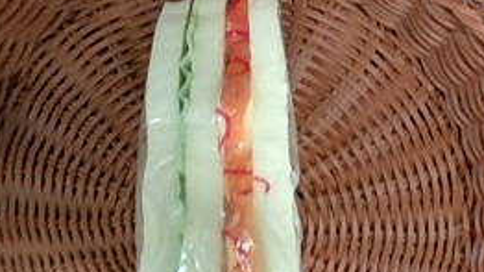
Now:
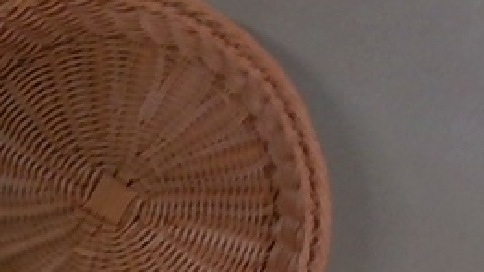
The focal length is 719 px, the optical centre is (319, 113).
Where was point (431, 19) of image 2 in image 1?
out of view
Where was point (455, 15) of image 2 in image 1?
out of view
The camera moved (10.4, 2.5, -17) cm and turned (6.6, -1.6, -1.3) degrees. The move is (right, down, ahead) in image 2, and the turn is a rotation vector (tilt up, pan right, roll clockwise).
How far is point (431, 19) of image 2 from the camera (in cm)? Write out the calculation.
Same point in image 1: out of view, so can't triangulate
Depth by eye ≈ 48.3 cm
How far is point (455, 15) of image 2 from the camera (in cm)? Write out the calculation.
Same point in image 1: out of view, so can't triangulate
Depth by eye ≈ 48.3 cm
